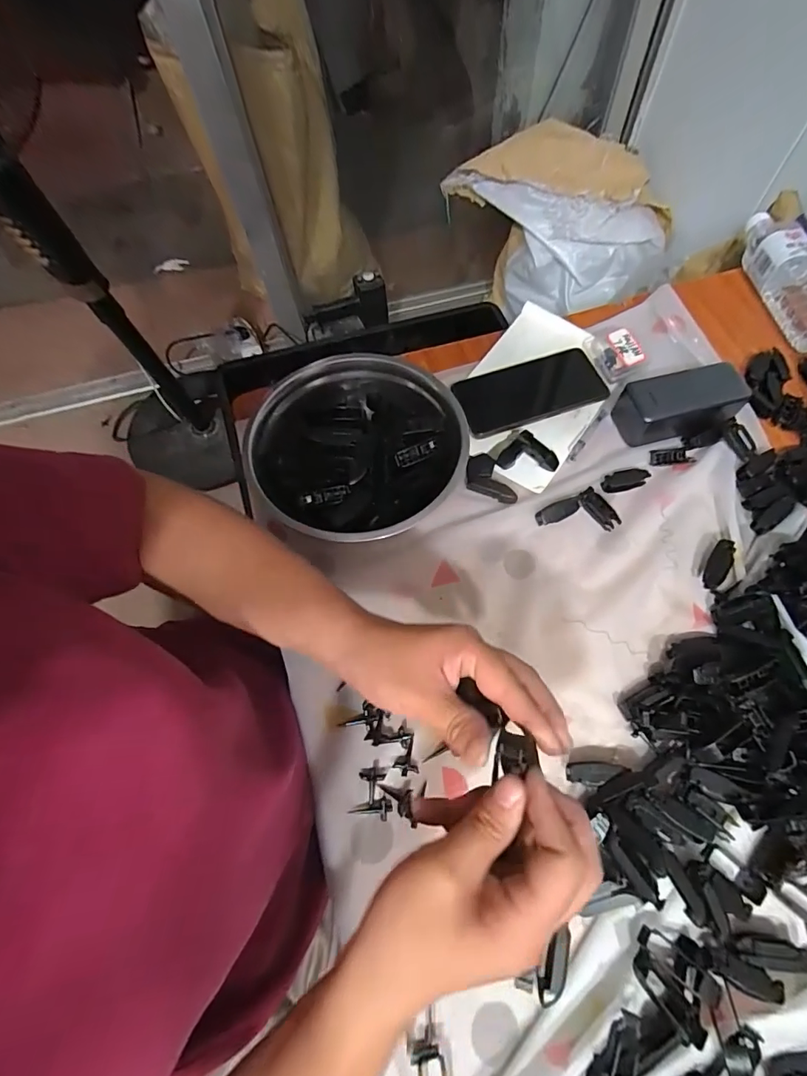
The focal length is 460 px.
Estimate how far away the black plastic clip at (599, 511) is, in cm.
47.8
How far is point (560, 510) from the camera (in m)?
0.471
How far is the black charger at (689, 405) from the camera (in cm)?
51.0
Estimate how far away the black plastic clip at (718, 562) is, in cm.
45.3
